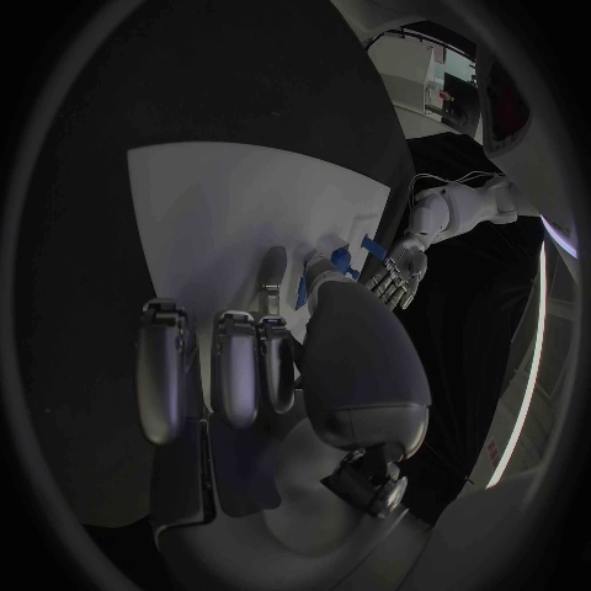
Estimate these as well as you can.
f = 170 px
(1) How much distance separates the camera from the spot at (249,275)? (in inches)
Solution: 5.2 in.
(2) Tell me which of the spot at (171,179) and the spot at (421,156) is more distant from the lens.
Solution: The spot at (421,156).
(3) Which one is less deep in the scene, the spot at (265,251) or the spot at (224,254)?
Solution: The spot at (224,254).
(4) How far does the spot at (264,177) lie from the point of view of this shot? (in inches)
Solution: 4.0 in.
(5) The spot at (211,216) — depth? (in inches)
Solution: 3.4 in.
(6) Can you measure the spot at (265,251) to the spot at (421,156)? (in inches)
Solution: 62.0 in.
